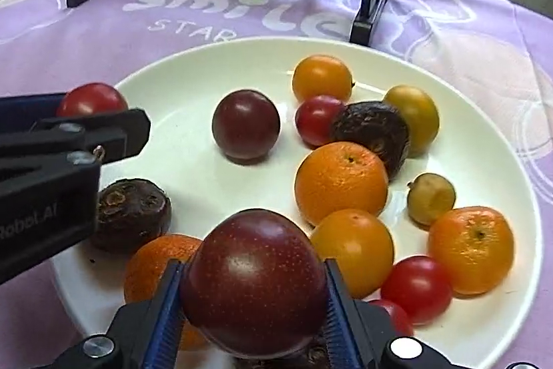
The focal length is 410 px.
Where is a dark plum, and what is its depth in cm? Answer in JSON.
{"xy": [255, 291], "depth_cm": 9.2}
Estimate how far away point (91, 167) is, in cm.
8.4
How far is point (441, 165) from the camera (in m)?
0.232
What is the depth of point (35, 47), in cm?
34.9
